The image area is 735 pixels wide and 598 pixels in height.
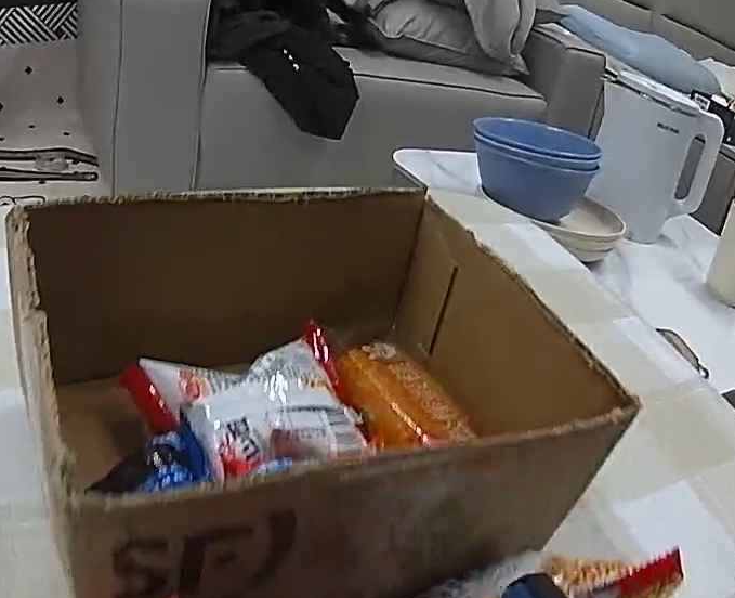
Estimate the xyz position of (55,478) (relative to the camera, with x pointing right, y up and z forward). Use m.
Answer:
(-0.096, -0.055, 0.184)

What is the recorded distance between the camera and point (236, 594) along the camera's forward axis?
23.2 cm

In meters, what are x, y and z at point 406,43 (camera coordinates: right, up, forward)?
(0.167, 0.891, 2.224)

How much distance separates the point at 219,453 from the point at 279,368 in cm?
7.0

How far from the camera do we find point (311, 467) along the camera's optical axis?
20.6 centimetres

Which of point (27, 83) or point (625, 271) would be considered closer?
point (625, 271)

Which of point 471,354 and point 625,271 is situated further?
point 625,271

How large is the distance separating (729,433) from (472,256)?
34.2cm

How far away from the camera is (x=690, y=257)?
126.9 centimetres

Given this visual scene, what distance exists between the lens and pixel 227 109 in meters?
1.77

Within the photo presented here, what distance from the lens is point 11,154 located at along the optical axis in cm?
198.6

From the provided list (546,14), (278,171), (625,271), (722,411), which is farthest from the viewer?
(546,14)

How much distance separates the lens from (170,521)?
190mm

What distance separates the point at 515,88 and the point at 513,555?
2.28 meters

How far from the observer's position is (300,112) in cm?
181.6

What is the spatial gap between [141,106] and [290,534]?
1641mm

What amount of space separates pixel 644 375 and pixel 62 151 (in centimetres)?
202.5

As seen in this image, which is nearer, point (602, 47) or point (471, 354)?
point (471, 354)

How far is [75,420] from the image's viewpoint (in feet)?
1.17

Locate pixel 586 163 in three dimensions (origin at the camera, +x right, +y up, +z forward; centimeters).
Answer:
(34.8, 21.6, 99.6)

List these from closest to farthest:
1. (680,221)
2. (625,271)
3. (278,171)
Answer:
(625,271) → (680,221) → (278,171)

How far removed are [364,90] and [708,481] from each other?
1678 millimetres

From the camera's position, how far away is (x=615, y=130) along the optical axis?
118.8cm
